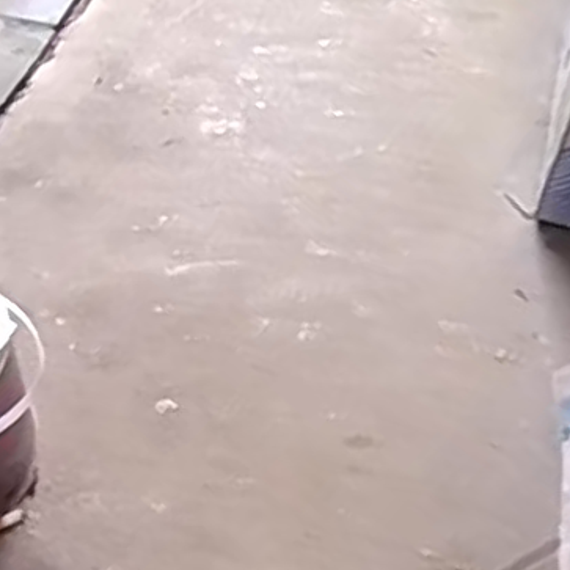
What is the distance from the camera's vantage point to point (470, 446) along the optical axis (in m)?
0.857

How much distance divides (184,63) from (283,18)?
15.3 cm

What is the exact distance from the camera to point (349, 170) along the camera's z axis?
3.542 ft

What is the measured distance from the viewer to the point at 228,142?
109.8 cm

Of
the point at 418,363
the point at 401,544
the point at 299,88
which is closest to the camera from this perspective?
the point at 401,544

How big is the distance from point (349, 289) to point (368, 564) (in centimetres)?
28.8

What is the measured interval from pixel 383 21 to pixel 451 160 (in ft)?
0.858

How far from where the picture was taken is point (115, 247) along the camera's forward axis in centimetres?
97.7

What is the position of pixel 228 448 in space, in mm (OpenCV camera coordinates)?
(-52, 146, 840)

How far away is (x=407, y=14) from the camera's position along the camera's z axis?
4.134 feet

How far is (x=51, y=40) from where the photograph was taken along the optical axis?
121.6cm

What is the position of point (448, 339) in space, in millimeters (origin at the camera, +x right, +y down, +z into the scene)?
(150, 52, 928)

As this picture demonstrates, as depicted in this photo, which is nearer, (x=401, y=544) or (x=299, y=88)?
(x=401, y=544)

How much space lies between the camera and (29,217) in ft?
3.308

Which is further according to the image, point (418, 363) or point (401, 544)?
point (418, 363)

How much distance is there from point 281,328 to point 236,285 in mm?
70

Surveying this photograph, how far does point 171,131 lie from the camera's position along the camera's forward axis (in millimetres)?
1101

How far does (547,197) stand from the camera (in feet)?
3.316

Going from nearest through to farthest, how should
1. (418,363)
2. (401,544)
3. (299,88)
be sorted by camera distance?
(401,544)
(418,363)
(299,88)

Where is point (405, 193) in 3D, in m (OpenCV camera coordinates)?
(0.127, -0.100, 1.059)

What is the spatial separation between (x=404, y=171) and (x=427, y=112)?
4.12 inches

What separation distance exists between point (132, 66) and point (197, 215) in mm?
274
